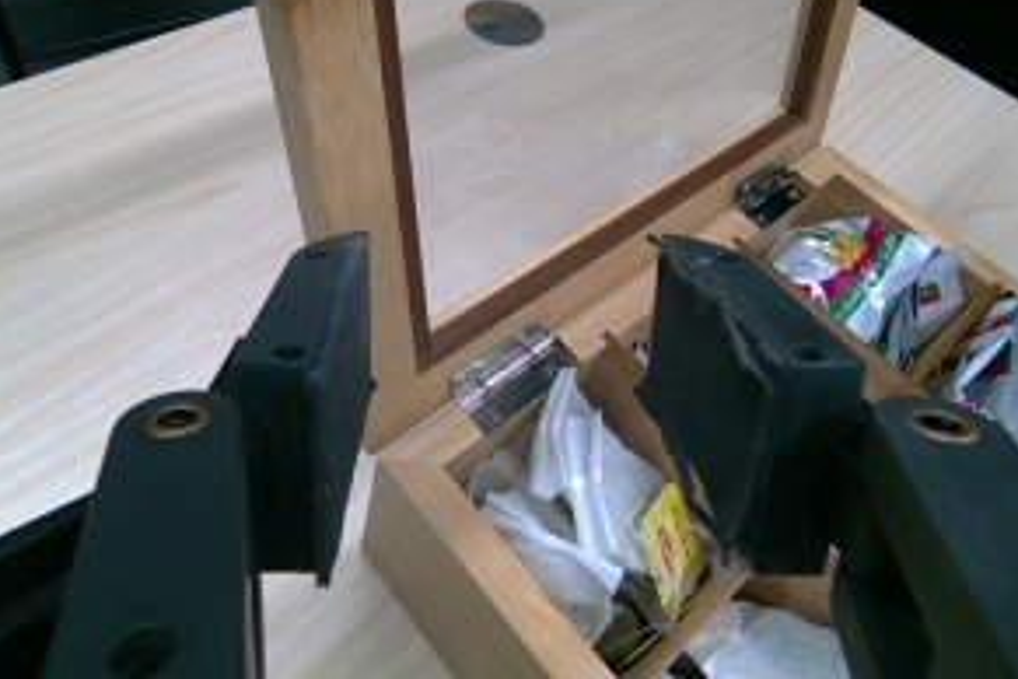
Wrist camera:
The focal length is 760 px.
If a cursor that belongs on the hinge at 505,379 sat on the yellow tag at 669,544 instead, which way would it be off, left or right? Right
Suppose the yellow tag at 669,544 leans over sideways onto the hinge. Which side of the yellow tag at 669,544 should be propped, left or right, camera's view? Left
